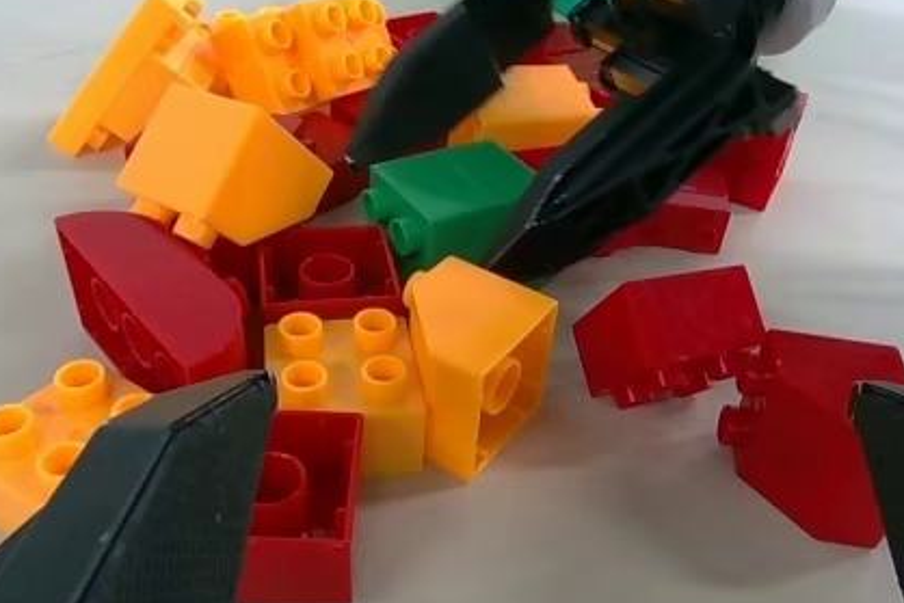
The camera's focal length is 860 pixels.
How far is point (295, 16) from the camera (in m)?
0.240
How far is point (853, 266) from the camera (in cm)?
25.2
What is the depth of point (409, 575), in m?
0.156
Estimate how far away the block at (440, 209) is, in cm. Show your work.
True size ≈ 3.7 cm
Edges: (371, 222), (524, 194)
Size in pixels = √((524 - 371)² + (222 - 194)²) = 156 px
Distance = focal length × true size / size in pixels = 860 × 3.7 / 156 = 20.4 cm
